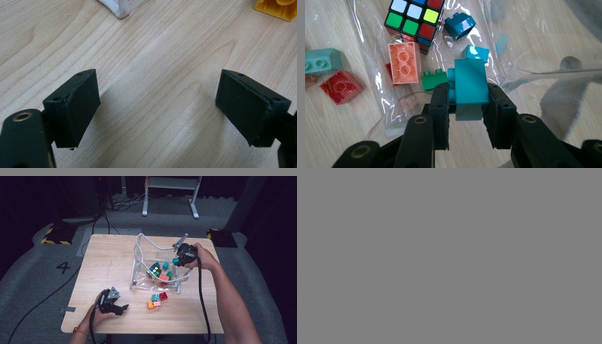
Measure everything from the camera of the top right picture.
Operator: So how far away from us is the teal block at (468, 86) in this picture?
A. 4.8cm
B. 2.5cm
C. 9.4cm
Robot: C
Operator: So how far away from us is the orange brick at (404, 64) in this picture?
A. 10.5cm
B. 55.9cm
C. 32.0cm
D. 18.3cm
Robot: D
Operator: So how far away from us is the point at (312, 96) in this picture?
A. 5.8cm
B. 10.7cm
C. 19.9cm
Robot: C
